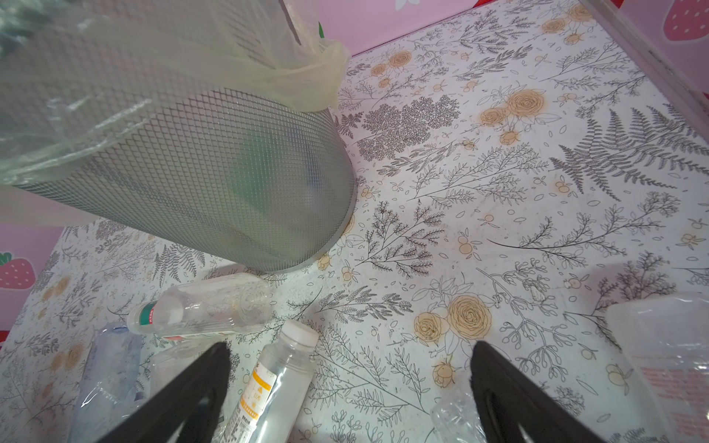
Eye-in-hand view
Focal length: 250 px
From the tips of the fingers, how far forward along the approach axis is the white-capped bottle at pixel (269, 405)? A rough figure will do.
about 7 cm

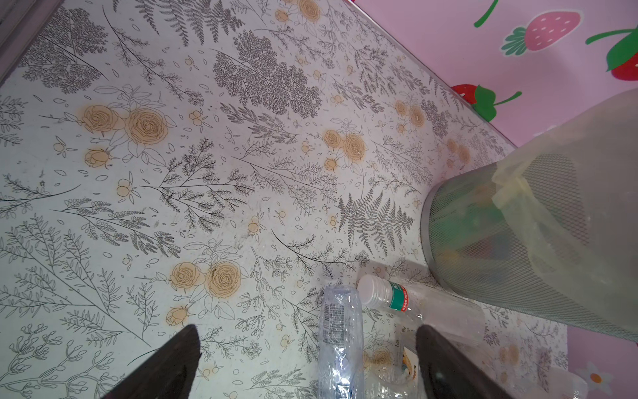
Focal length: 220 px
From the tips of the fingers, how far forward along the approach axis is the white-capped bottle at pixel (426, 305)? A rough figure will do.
about 15 cm

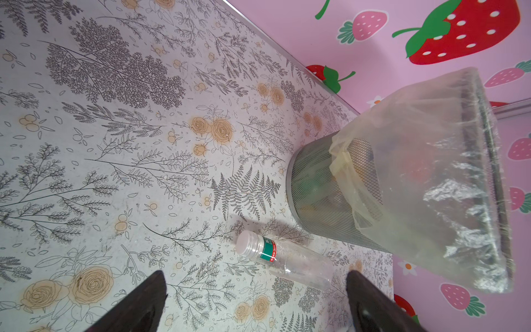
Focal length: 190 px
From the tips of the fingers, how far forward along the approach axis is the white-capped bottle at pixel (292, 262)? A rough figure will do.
about 15 cm

